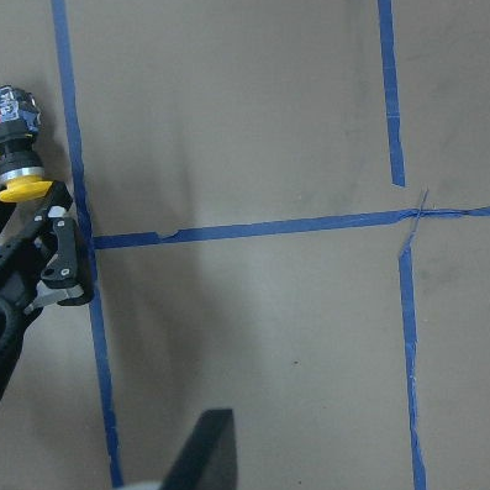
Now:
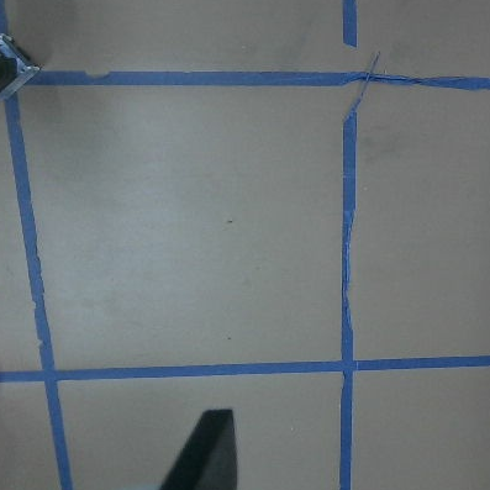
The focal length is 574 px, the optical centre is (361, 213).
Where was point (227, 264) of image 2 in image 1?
[294, 406]
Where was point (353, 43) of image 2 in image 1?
[402, 183]
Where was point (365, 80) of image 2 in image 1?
[417, 217]
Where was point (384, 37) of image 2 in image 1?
[431, 175]
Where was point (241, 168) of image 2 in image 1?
[303, 310]
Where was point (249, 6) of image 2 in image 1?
[303, 160]
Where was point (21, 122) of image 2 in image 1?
[98, 284]
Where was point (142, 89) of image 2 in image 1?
[208, 244]
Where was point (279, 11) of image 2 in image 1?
[331, 162]
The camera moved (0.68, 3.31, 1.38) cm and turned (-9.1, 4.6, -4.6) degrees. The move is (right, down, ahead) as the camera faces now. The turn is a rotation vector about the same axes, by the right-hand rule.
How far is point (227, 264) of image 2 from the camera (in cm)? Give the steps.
Match in image 1: (294, 406)
Lens distortion: small
With the camera's turn undone = (294, 406) rotated by (9.1, -4.6, 4.6) degrees = (239, 303)
Shift in y = 303 - 264 = 39 px
Pixels from centre = 303 - 213 = 90 px
Depth = (focal length · move down - pixels from centre · move ahead) / shift = (574 · 3.31 - 90 · 1.38) / 39 = (1899.94 - 124.2) / 39 = 1775.74 / 39 = 45.5 cm
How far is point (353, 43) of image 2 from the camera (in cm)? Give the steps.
Match in image 1: (402, 183)
Lens distortion: small
With the camera's turn undone = (402, 183) rotated by (9.1, -4.6, 4.6) degrees = (362, 92)
Shift in y = 92 - 43 = 49 px
Pixels from centre = 92 - 213 = -121 px
Depth = (focal length · move down - pixels from centre · move ahead) / shift = (574 · 3.31 - (-121) · 1.38) / 49 = (1899.94 - (-166.98)) / 49 = 2066.92 / 49 = 42.2 cm
